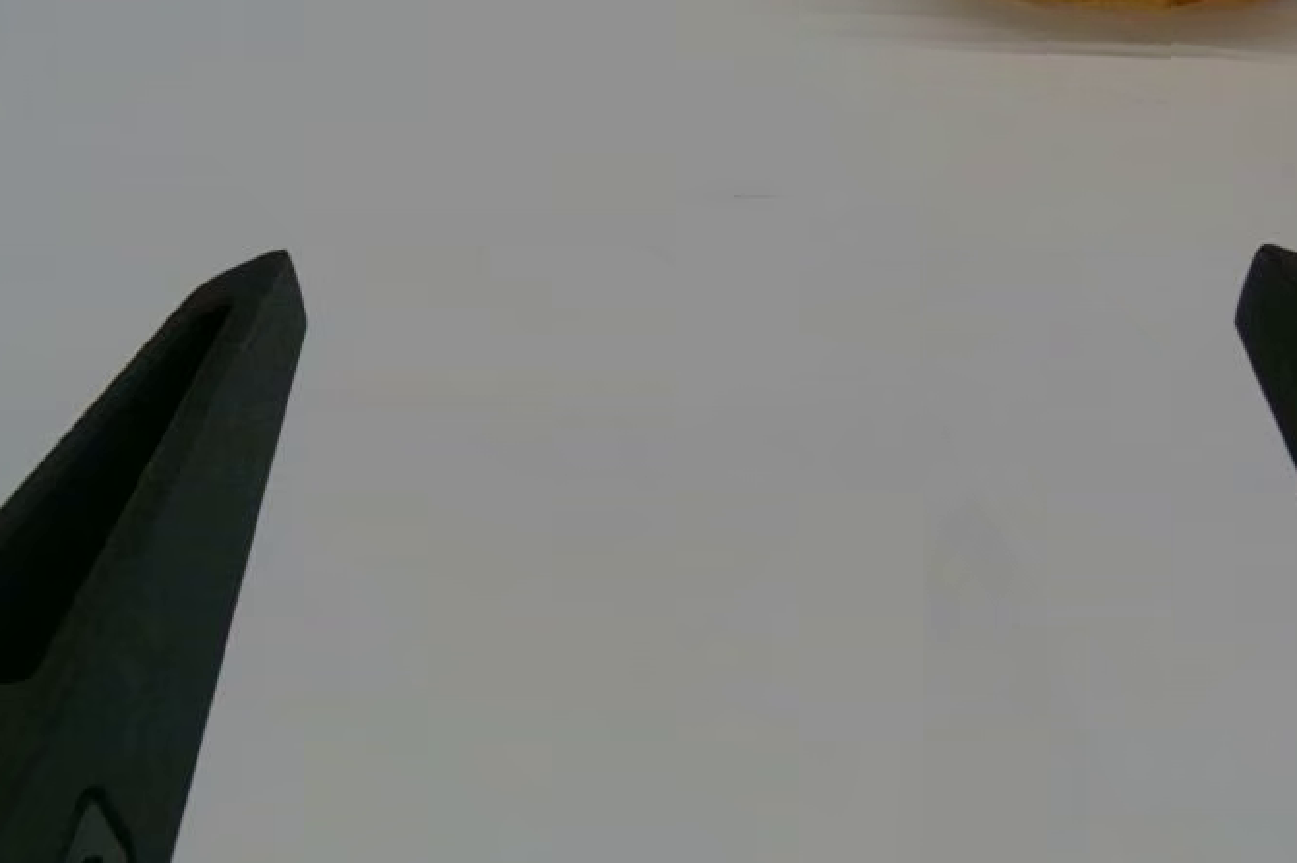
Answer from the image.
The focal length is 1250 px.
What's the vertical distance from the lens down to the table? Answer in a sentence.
The lens's height over the table is 19.4 centimeters.
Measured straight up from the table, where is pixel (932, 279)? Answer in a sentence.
Measured up from the table, pixel (932, 279) is at 0.0 centimeters.
